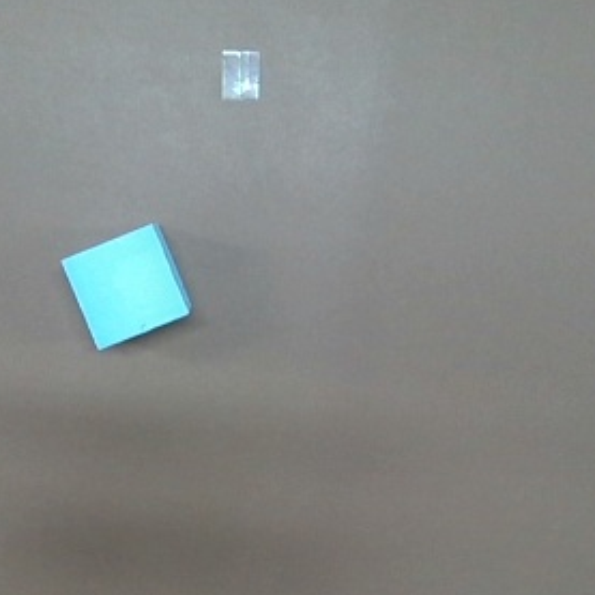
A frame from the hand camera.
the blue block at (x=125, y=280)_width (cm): 6.3
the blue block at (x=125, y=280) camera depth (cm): 52.0
